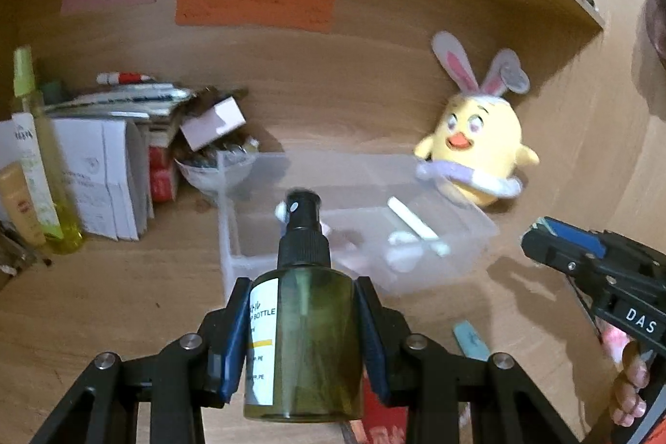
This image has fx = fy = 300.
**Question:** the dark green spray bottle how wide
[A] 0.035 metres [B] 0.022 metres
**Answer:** A

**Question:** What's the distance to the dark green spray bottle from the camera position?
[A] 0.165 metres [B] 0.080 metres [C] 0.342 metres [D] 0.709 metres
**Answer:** B

